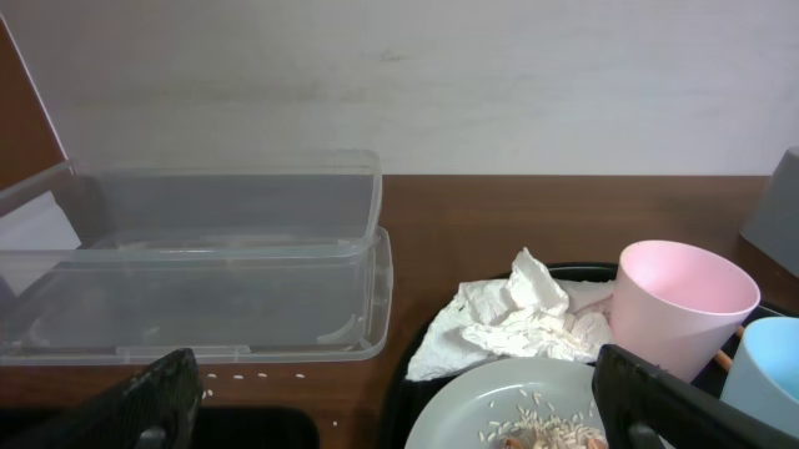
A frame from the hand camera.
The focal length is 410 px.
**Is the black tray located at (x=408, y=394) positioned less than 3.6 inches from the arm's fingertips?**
no

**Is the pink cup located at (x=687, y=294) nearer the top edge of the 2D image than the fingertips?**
Yes.

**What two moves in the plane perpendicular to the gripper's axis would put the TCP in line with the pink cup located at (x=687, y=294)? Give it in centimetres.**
Aligning the claw with the pink cup located at (x=687, y=294) in the gripper frame takes 20.7 centimetres to the right and 10.0 centimetres down.

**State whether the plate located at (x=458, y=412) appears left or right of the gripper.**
I'm going with right.

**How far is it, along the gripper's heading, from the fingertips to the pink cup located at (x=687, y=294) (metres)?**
0.168 metres in the pointing direction.

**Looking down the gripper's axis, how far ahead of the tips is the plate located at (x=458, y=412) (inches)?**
About 4.3 inches along the axis.

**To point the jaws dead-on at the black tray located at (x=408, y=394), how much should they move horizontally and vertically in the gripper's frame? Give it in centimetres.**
Go 0.6 centimetres to the right and 15.3 centimetres down.

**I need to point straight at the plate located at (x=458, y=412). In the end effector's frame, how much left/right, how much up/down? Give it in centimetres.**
To center the plate located at (x=458, y=412) on the tool axis, the gripper moves 3.8 centimetres to the right and 15.0 centimetres down.

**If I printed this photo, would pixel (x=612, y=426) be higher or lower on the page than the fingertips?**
In the photo, pixel (x=612, y=426) appears lower than the fingertips.

